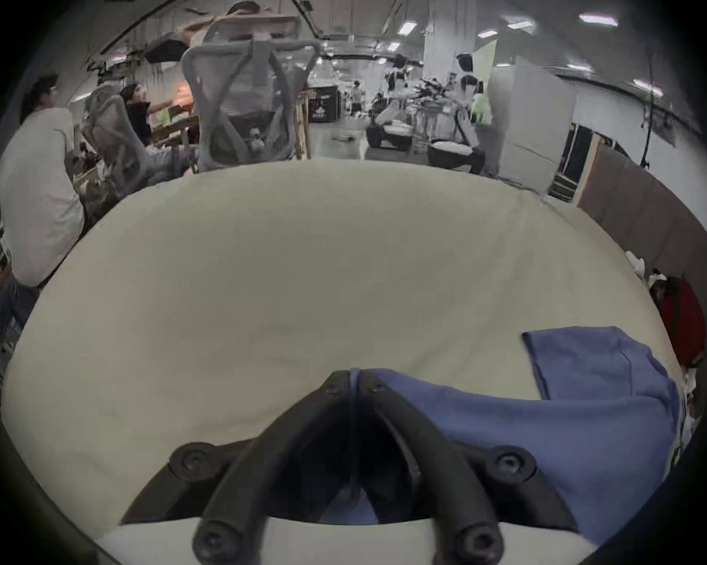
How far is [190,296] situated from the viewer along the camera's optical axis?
20.5 cm

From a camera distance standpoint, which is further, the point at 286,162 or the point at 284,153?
the point at 284,153

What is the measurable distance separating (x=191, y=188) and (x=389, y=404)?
0.693 metres

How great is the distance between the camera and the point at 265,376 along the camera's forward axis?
153 mm

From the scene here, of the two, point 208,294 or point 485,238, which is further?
point 485,238

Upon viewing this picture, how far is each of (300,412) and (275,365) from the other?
0.097 m

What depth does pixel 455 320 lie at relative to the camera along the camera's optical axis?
0.650ft

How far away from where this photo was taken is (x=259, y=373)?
15.5 centimetres

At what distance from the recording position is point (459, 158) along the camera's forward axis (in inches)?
81.96

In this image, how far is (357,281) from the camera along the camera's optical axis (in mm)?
232

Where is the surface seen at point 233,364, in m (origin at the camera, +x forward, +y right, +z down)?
(0.158, -0.100, 0.069)

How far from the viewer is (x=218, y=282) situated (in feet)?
0.731

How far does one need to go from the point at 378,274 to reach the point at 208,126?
36.10 inches

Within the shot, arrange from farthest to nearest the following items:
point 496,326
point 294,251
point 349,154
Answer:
point 349,154, point 294,251, point 496,326

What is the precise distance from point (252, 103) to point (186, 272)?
77.9cm

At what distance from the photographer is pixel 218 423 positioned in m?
0.121

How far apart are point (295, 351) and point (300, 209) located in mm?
253

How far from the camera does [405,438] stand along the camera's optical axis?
62mm

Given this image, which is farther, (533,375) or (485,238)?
(485,238)

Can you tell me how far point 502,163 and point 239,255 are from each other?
3.159m

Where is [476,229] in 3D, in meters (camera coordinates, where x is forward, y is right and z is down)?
(0.330, 0.211, -0.090)

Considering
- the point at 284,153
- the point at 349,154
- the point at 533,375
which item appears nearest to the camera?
the point at 533,375

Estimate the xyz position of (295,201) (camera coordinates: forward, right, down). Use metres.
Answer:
(0.371, -0.106, -0.148)
